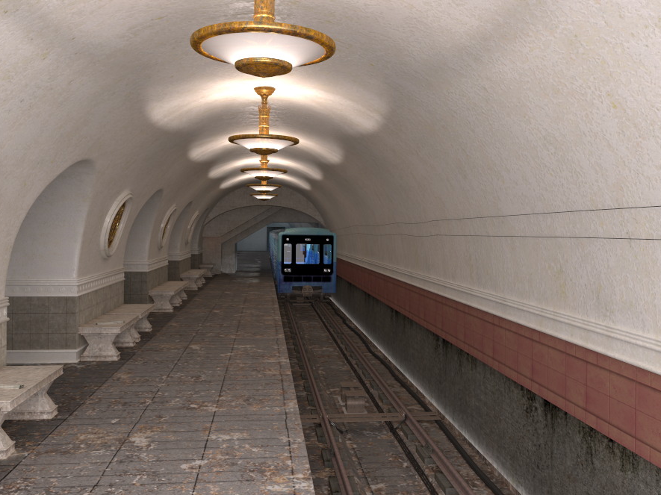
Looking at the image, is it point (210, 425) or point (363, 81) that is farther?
point (363, 81)

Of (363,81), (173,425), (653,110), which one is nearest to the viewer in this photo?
(653,110)

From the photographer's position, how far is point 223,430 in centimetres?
660

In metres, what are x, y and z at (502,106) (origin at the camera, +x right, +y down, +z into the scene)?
(1.54, -1.26, 5.86)

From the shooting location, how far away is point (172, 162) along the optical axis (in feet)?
42.8

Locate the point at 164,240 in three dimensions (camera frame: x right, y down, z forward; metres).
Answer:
(-4.42, -0.20, 17.82)

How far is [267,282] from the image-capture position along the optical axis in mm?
25447

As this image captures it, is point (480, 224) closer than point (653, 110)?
No

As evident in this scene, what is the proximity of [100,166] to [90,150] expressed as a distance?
0.88 meters

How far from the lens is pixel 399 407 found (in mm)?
10883

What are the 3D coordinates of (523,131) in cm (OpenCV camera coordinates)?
(173, -103, 584)

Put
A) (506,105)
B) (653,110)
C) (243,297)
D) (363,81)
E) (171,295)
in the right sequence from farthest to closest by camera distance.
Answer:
1. (243,297)
2. (171,295)
3. (363,81)
4. (506,105)
5. (653,110)

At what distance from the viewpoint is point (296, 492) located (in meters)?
5.05

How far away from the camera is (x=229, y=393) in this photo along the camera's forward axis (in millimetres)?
8112

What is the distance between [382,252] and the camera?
15.9 meters

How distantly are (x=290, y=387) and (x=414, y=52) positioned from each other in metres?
4.42

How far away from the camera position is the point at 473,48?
535cm

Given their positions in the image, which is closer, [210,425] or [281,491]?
[281,491]

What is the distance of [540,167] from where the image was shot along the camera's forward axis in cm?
596

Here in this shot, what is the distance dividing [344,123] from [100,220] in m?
4.20

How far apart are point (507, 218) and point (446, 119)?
51.0 inches

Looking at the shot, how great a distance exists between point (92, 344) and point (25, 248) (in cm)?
171

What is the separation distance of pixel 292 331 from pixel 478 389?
425 inches
